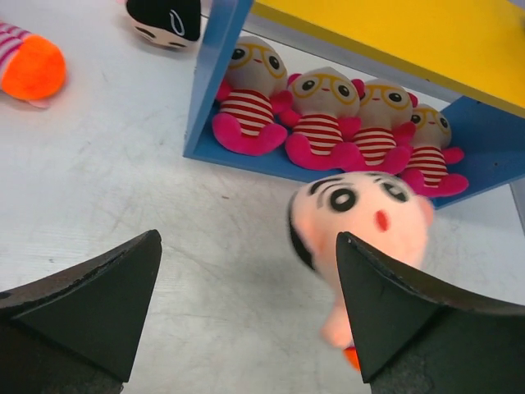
**Question:** To reach the plush toy near (252, 94) starting at the peach-headed toy near (372, 205), which would be the wrong way to move in the image, right or left?
**Answer:** right

**Question:** Measured horizontally, which is nearer the left border of the photo: the peach-headed toy near (372, 205) or the plush toy near (252, 94)?
**Answer:** the plush toy

**Question:** Does the plush toy near (252, 94) fail to be farther from the camera than the peach-headed toy near (372, 205)?
**Answer:** no

**Question:** With y pointing up, when moving the mouse from the peach-headed toy near (372, 205) to the plush toy near (252, 94), is the vertical offset positive or negative?
**Answer:** positive

